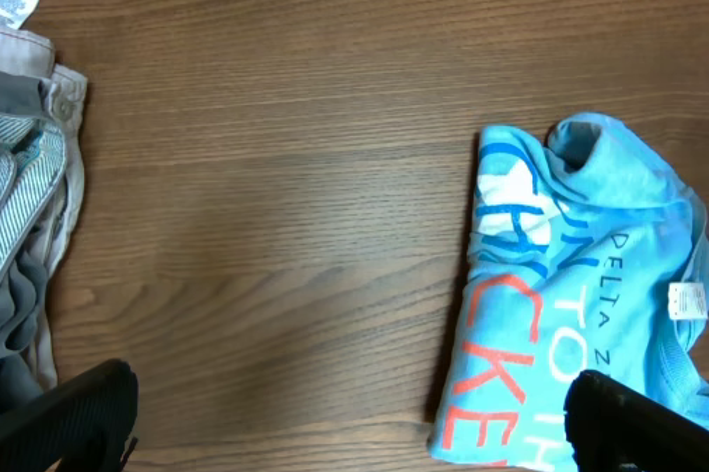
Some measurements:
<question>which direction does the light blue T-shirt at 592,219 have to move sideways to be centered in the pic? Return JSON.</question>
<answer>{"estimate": "left"}</answer>
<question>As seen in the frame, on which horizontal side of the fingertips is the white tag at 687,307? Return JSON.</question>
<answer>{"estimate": "right"}</answer>
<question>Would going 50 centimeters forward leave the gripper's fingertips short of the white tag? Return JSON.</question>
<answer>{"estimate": false}</answer>
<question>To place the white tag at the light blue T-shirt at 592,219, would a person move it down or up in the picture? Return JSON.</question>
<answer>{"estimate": "up"}</answer>
